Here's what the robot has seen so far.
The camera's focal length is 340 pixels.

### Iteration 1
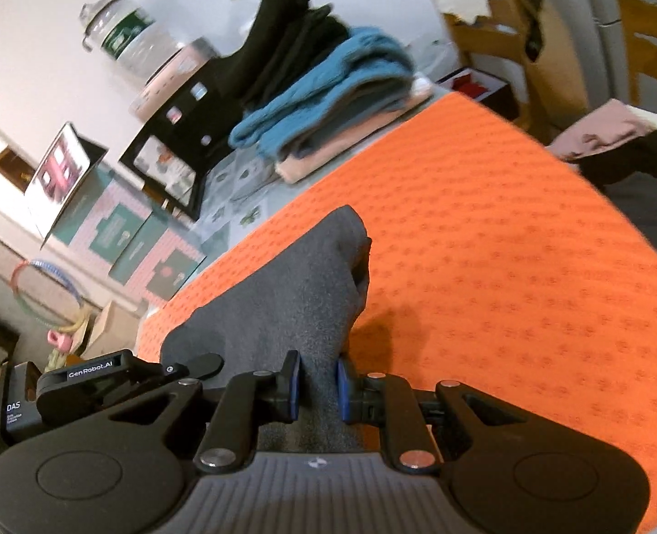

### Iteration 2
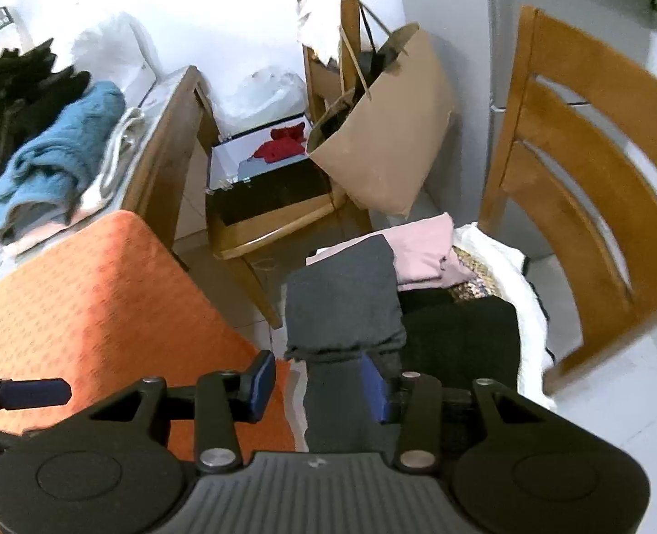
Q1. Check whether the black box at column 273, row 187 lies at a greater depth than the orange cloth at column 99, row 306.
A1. yes

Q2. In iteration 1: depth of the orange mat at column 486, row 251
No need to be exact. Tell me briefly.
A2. 309 millimetres or so.

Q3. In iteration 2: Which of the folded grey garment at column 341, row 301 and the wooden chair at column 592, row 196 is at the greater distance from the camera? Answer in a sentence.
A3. The folded grey garment is further.

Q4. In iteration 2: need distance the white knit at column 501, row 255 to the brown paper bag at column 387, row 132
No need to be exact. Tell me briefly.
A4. Close to 315 millimetres.

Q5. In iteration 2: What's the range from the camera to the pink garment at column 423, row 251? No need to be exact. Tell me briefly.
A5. 579 millimetres or so.

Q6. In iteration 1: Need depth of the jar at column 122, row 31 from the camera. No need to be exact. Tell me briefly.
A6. About 659 millimetres from the camera.

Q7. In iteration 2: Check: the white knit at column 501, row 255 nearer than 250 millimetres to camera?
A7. no

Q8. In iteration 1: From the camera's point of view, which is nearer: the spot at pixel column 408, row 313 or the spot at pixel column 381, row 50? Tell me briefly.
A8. Closer: the spot at pixel column 408, row 313

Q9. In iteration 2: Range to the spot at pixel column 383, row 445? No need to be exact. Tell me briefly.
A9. 401 millimetres, roughly.

